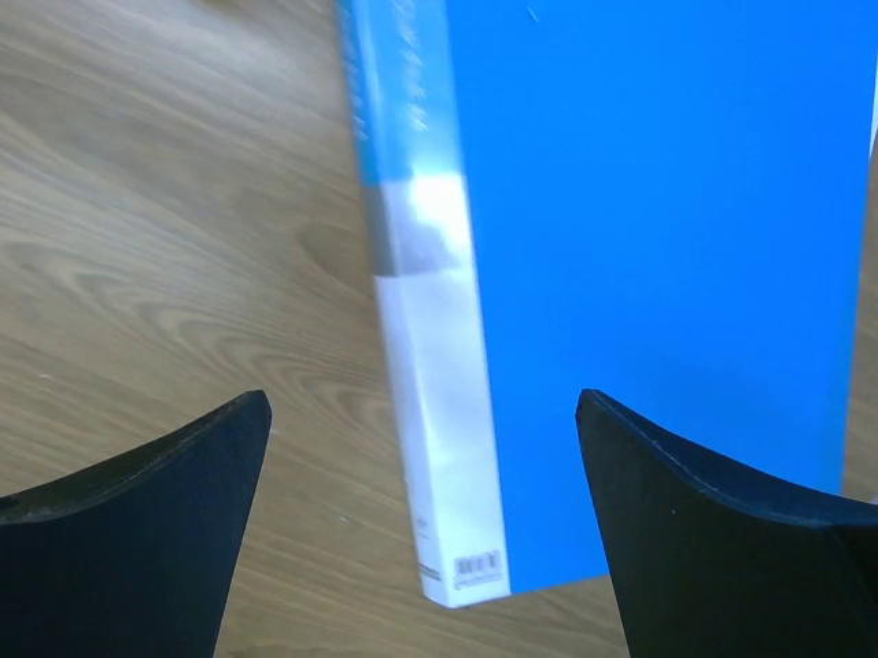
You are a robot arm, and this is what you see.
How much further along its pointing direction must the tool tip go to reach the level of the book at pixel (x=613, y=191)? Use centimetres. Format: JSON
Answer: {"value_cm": 13.1}
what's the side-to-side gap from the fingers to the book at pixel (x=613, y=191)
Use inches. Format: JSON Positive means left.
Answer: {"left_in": -3.4}
